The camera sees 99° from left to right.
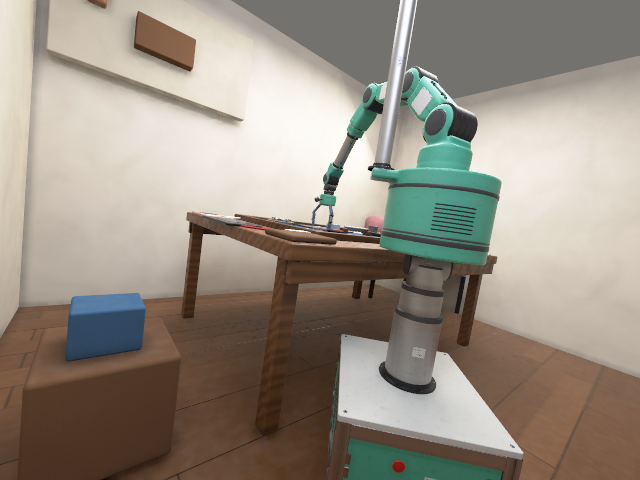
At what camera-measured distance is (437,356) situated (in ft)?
3.894

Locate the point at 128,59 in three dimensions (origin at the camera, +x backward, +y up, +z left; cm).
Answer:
(-180.0, 117.8, 125.0)

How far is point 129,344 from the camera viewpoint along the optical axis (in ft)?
2.775

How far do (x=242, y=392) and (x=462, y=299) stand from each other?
264.5 centimetres

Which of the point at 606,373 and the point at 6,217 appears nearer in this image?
the point at 6,217

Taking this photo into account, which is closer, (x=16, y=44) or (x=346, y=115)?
(x=16, y=44)

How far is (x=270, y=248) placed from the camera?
3.245 feet

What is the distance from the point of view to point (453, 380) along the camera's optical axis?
100.8 cm

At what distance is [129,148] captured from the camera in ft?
6.417

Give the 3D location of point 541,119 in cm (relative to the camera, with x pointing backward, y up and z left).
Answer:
(-261.2, 114.1, -209.8)

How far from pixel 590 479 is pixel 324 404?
104.6 cm

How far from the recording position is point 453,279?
10.321 feet

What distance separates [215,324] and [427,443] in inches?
61.05

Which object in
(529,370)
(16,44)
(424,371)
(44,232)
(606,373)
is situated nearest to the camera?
(424,371)

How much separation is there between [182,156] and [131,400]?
73.00 inches

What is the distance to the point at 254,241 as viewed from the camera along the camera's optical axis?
1.087 metres

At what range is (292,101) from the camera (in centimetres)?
270.2

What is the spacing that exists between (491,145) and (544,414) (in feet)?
8.248

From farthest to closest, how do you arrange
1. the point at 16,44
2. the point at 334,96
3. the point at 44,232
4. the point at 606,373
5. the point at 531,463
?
1. the point at 334,96
2. the point at 606,373
3. the point at 44,232
4. the point at 16,44
5. the point at 531,463

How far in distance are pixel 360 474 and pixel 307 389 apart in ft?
2.048

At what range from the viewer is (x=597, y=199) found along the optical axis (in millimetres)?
2290

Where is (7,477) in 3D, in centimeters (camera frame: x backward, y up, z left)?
(-76.3, -65.7, 86.5)

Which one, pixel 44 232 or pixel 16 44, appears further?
pixel 44 232
